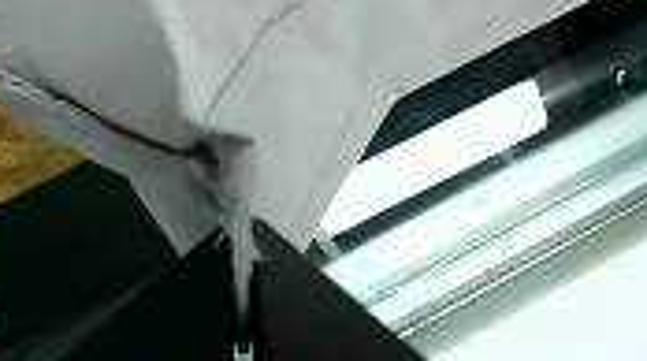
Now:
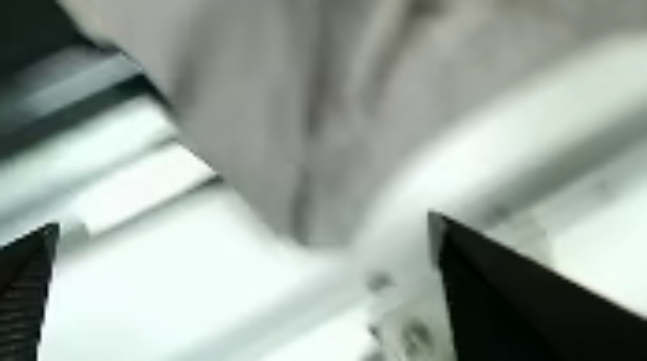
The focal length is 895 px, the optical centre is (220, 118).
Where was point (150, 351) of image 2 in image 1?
out of view
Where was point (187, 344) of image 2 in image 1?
out of view
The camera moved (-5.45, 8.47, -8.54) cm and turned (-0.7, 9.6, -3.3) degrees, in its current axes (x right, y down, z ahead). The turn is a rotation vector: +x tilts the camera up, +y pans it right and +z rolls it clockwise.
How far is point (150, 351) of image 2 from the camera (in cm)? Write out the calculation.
Same point in image 1: out of view, so can't triangulate
Estimated depth ≈ 37.5 cm
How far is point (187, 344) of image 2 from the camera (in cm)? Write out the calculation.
Same point in image 1: out of view, so can't triangulate
Estimated depth ≈ 38.1 cm
